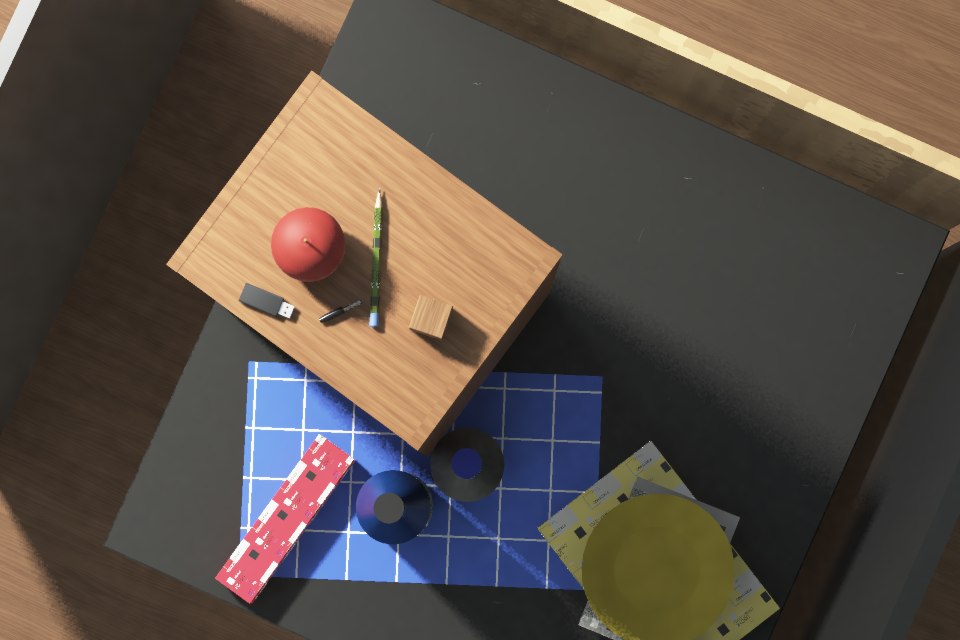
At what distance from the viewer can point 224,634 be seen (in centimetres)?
348.5

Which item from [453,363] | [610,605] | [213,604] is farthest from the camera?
[213,604]

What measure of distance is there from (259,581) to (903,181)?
817mm

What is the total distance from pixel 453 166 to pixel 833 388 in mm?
485

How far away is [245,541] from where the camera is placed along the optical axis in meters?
2.731

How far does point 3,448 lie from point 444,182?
4.466 ft

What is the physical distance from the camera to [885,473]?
2.666m

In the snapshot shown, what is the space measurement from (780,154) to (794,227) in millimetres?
130

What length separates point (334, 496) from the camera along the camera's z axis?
109.11 inches

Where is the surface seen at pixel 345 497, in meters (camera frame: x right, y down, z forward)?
(-0.147, 0.195, 2.771)

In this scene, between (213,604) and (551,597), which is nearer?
(551,597)

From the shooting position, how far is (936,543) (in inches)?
89.50

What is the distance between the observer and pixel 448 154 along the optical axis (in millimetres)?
2797

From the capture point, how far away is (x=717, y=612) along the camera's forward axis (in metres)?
2.694

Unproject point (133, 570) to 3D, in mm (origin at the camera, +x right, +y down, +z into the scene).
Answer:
(-479, 346, 3491)

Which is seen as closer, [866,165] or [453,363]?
[453,363]

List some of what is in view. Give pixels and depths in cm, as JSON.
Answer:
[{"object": "bottle", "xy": [394, 507], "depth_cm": 247.0}, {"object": "USB stick", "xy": [265, 301], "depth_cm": 231.9}]

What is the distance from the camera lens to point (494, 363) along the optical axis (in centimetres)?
267.8
